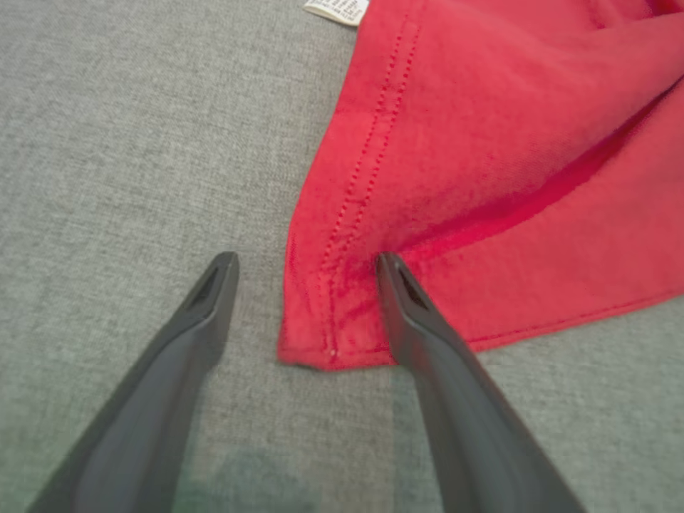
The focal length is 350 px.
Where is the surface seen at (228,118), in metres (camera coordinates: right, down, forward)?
(-0.037, -0.045, 0.108)

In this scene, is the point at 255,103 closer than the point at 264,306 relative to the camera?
No

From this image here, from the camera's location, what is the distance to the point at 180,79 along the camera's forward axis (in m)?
0.109

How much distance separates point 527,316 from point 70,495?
0.117 meters

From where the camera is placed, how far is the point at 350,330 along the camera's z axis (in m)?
0.093

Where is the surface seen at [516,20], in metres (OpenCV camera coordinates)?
(0.087, -0.117, 0.173)

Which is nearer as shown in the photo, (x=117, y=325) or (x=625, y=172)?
(x=117, y=325)

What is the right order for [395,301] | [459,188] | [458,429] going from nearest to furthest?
[458,429]
[395,301]
[459,188]

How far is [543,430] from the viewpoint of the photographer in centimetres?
10.1

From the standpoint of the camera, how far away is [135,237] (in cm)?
8.6

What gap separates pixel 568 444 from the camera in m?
0.102

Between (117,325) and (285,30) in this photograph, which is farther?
(285,30)

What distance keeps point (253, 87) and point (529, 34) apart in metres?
0.139

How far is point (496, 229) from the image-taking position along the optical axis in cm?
12.1

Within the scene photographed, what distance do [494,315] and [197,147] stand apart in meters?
0.103

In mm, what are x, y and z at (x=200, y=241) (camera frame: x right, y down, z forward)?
(-38, -4, 91)

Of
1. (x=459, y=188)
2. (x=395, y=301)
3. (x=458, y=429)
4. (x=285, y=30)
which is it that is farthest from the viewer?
(x=285, y=30)

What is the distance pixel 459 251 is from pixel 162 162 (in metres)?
0.095

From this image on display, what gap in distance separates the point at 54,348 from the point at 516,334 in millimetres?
123

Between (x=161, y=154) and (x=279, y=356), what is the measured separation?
68 millimetres

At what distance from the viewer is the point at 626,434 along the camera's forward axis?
10.8 cm

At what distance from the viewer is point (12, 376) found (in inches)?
2.68

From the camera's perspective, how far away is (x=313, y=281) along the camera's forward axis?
9.5cm
